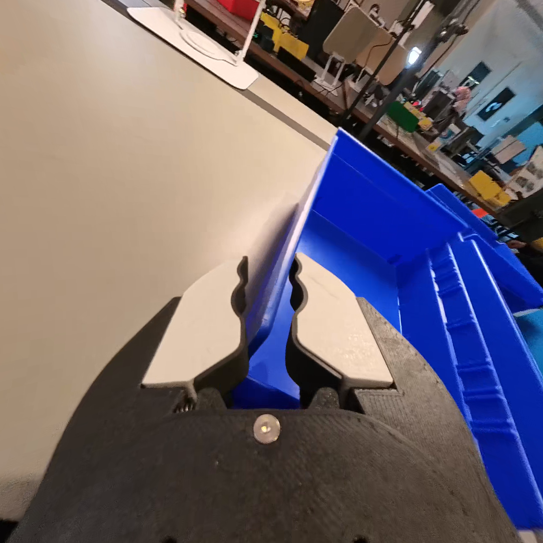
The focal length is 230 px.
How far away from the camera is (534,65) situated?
4940 mm

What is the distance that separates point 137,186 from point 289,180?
0.716ft

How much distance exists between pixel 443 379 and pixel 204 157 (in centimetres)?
35.3

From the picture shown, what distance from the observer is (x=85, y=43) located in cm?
29.8

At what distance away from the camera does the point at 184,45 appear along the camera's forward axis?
427mm

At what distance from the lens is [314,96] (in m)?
1.504

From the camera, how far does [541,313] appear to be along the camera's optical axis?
21.70 inches

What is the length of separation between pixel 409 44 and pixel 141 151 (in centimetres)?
524.8

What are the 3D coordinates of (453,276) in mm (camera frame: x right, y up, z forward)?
(213, -6, 266)

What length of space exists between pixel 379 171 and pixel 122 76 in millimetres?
354

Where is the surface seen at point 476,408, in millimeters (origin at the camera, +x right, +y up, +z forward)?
(161, -108, 179)

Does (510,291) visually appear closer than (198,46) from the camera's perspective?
No

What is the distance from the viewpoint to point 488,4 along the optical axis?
4.681 metres

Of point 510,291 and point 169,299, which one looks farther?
point 510,291

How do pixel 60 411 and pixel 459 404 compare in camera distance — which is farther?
pixel 459 404

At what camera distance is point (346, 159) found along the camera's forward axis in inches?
11.28

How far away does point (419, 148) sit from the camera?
174.0 centimetres

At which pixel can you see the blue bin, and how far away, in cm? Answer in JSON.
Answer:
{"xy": [367, 200], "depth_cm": 31.1}
